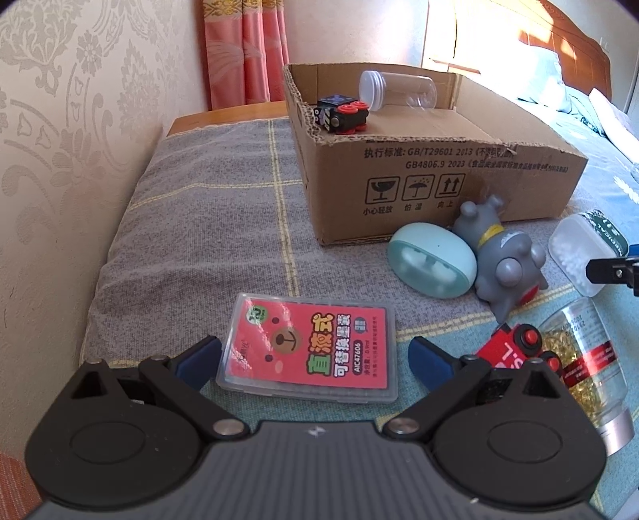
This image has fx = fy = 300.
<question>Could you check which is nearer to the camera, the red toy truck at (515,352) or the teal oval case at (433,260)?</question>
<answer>The red toy truck.</answer>
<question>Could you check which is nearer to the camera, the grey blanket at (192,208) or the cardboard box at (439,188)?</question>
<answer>The cardboard box.</answer>
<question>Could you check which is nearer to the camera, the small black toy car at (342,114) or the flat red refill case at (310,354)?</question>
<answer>The flat red refill case.</answer>
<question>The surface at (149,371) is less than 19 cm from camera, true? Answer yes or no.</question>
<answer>Yes.</answer>
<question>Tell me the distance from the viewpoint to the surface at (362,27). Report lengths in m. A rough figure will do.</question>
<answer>1.03 m.</answer>
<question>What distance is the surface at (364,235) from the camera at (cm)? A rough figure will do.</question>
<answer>20 cm.</answer>
